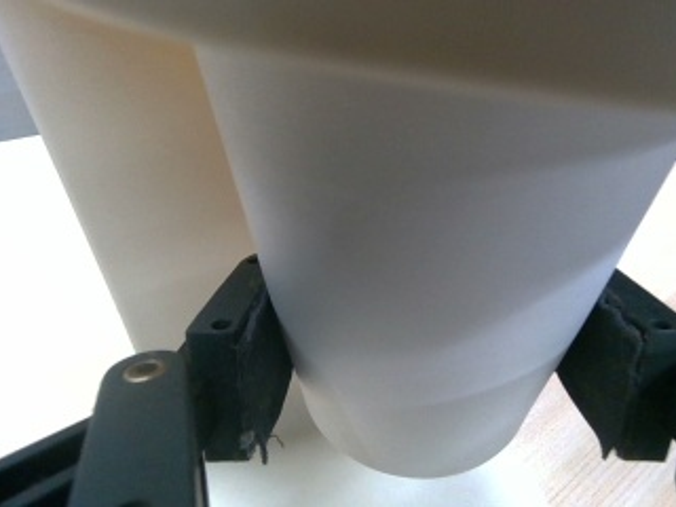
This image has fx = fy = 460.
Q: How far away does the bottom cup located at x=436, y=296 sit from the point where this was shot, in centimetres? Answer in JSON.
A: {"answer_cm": 5.7}
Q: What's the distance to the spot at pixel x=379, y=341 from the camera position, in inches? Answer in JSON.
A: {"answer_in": 2.6}
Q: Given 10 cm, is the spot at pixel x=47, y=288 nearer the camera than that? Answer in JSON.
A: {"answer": false}
